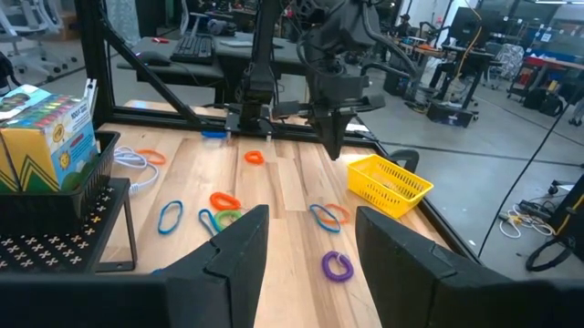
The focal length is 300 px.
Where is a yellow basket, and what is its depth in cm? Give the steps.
Position in the image: (371, 181)
Edges: (348, 166), (417, 203)
Size in pixels = sqrt((417 - 348)^2 + (203 - 166)^2) = 78 px
Real size: about 15.1 cm
Depth = focal length * real size / size in pixels = 300 * 15.1 / 78 = 58.1 cm
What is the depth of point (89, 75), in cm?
67.2
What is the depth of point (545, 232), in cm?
209.8
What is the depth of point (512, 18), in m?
4.844
